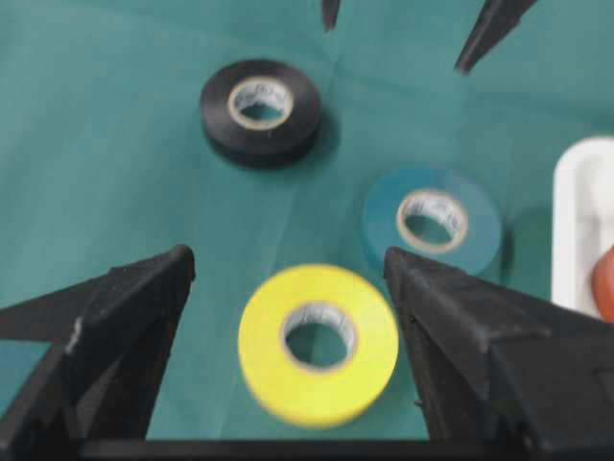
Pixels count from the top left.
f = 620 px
**Assess if the point at (394, 258) is at a larger distance from the camera than the point at (180, 329). (yes/no)**
no

**Let me know whether the point at (62, 191) is farther from the camera than 20 inches. (yes/no)**
no

**Out of the point at (177, 436) and the point at (466, 109), which one is the farther away?**
point at (466, 109)

**How far off is the point at (62, 191) from the point at (158, 65) in inches? A rough figure will do.**
4

**If I'm looking through this camera, how far away is the point at (158, 65) in inches? A rough figure will do.**
16

